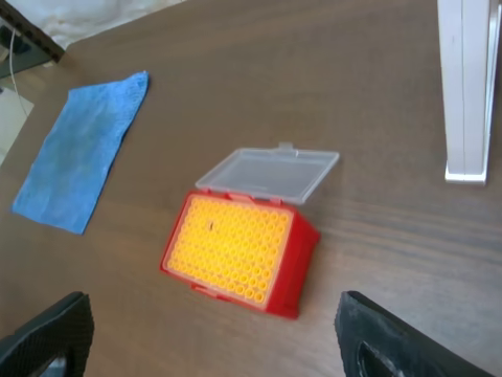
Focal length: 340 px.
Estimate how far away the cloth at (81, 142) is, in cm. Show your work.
Actual span ≈ 29.8 cm
Opposite edges: (45, 224), (108, 83)
Span in pixels = √((108 − 45)² + (224 − 83)²) = 154 px
Depth = focal length × actual span ÷ span in pixels = 340 × 29.8 ÷ 154 = 65.8 cm
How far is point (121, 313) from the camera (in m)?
0.417
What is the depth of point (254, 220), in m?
0.292
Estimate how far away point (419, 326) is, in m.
0.242
